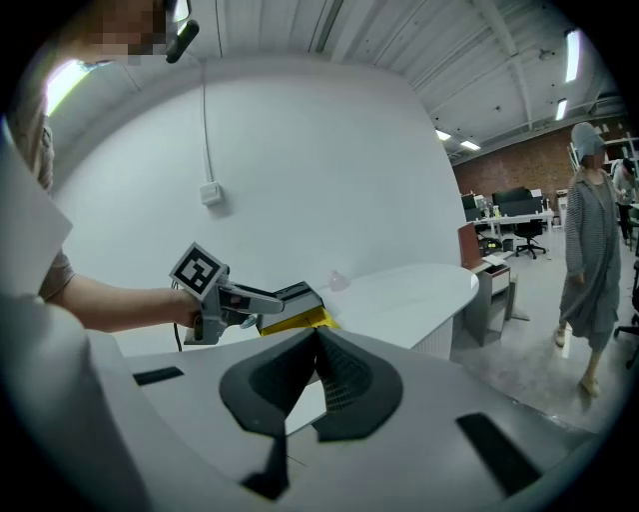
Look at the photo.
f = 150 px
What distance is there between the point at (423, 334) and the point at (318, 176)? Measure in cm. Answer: 78
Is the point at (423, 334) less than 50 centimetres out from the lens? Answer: yes
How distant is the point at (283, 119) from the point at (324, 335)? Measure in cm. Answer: 102
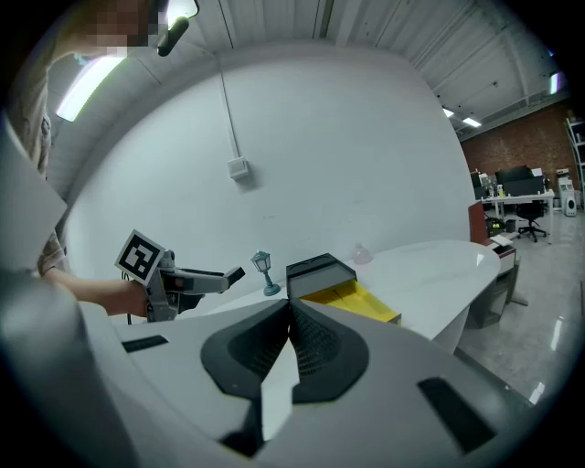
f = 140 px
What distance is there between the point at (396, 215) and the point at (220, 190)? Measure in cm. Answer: 95
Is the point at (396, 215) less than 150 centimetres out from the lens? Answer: yes
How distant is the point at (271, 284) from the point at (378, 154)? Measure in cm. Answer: 89
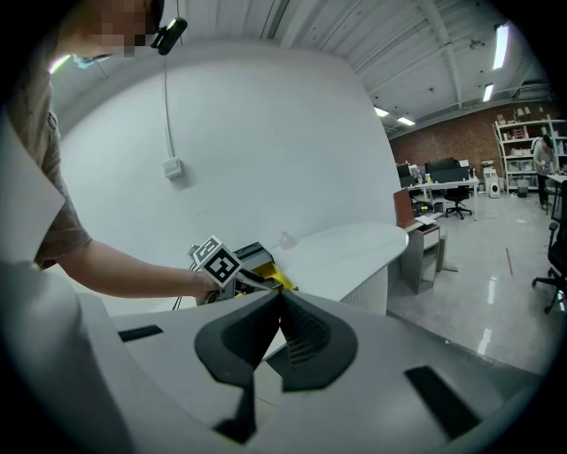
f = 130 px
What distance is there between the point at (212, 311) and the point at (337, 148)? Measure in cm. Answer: 114
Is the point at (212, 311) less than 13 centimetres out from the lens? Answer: yes
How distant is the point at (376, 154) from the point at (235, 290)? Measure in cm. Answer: 155
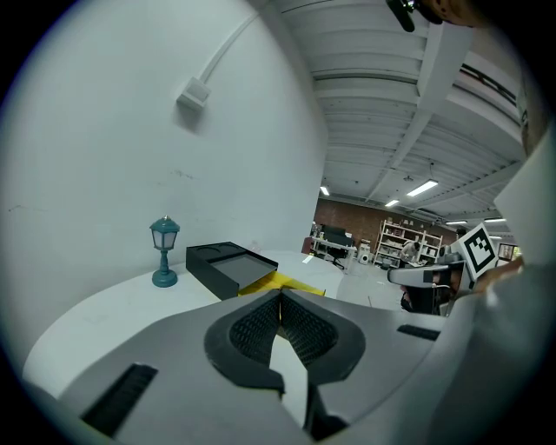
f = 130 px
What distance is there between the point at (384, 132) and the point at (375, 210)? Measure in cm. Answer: 416
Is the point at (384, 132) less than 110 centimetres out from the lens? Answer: no
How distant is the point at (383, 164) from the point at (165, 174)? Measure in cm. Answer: 370
